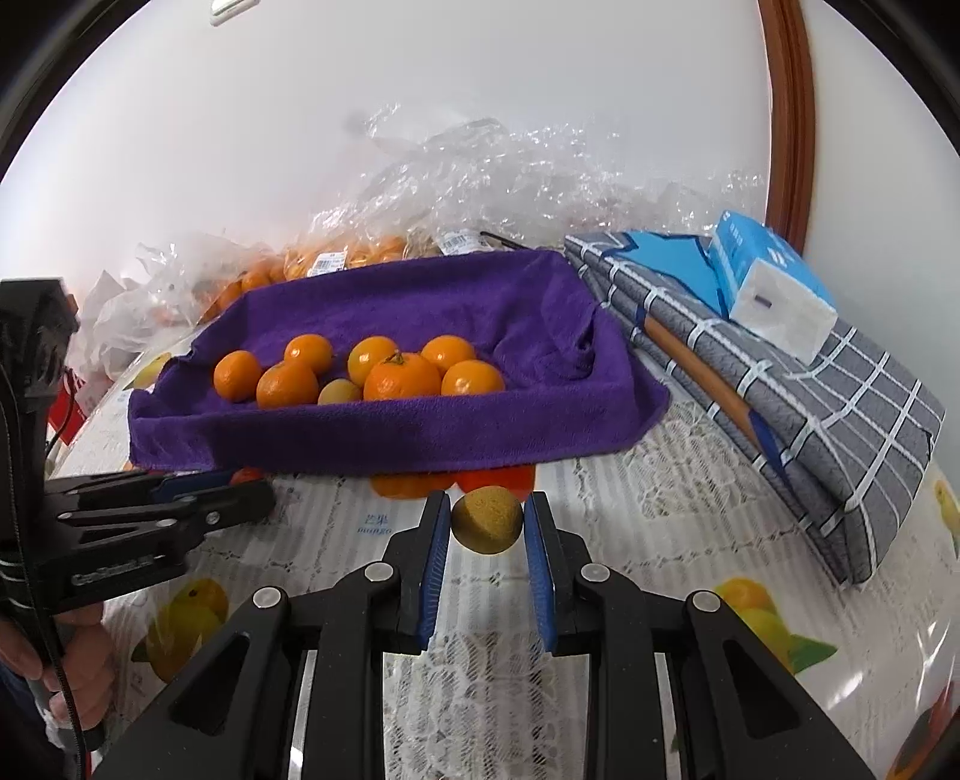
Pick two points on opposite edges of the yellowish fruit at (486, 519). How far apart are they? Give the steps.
Actual size ≈ 2.3 cm
Edge pixels: (486, 486), (486, 554)
Size in the image = 554 - 486 = 68 px
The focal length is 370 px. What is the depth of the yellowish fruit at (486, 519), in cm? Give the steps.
Distance = focal length · actual size / size in the image = 370 · 2.3 / 68 = 12.5 cm
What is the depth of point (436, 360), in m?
0.207
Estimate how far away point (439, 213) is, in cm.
38.3
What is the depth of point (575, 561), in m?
0.082
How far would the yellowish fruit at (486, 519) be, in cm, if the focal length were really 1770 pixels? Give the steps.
Distance = focal length · actual size / size in the image = 1770 · 2.3 / 68 = 59.9 cm
